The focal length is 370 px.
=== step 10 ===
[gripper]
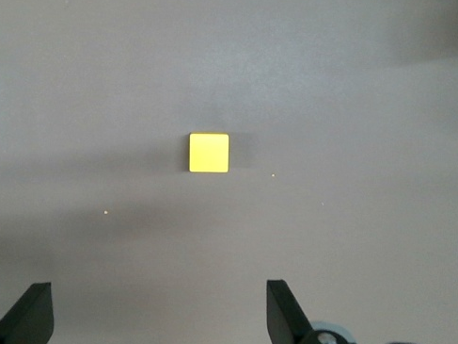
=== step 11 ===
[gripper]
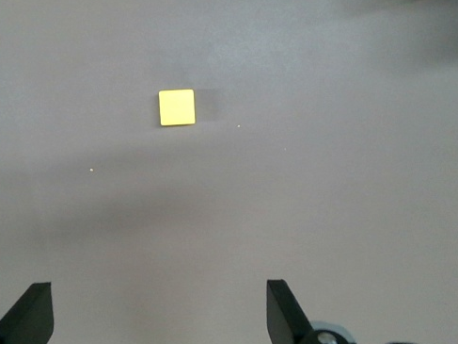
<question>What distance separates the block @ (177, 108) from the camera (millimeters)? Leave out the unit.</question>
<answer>526</answer>
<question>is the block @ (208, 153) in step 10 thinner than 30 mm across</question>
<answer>No.</answer>
